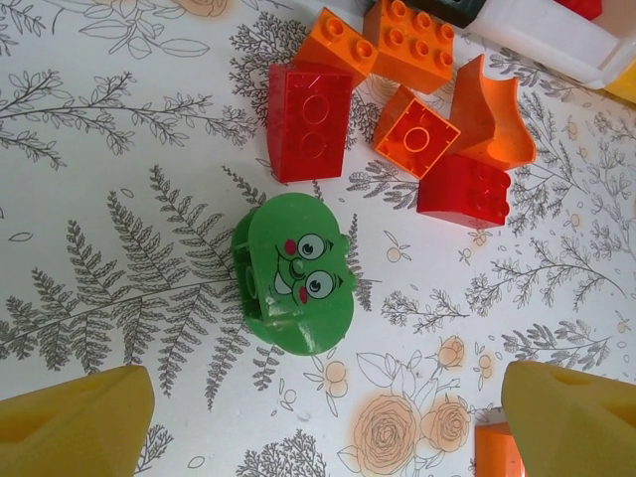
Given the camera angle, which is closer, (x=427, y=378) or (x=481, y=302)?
(x=427, y=378)

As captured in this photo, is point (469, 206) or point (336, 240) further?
point (469, 206)

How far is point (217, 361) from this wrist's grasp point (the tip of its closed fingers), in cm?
8.5

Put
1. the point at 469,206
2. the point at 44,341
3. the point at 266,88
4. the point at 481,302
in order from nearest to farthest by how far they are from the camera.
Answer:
the point at 44,341 < the point at 266,88 < the point at 469,206 < the point at 481,302

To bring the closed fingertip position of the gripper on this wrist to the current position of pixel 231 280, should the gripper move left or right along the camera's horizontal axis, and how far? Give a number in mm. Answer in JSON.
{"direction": "left", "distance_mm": 41}

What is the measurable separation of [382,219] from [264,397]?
0.343 feet

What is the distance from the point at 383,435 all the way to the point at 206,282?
0.116m

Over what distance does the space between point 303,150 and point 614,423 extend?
0.143m

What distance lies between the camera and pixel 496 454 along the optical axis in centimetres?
20.8

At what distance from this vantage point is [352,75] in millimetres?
164

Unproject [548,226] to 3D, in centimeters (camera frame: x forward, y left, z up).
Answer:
(26.2, -15.4, 0.9)

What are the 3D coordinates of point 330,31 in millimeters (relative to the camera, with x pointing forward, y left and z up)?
(165, -4, 89)

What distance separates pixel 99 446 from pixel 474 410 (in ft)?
0.665

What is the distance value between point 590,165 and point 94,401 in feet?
1.114

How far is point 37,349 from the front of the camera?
138 millimetres

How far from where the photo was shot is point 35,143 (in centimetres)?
14.4

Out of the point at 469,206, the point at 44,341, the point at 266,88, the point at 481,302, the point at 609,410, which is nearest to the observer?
the point at 609,410

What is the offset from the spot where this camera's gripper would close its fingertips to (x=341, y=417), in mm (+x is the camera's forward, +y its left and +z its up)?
(90, -8, -51)

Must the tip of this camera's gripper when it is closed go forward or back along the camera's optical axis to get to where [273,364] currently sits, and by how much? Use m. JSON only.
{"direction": "forward", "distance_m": 0.079}

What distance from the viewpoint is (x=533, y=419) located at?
0.082 m

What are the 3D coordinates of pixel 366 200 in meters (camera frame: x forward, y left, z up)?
(0.202, -0.023, 0.020)

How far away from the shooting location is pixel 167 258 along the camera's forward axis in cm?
15.9

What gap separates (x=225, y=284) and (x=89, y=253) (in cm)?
5.3

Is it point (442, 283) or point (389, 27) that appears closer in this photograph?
point (389, 27)

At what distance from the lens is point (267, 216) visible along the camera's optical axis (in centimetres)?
14.6

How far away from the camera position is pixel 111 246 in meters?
0.151

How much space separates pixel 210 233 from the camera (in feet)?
0.549
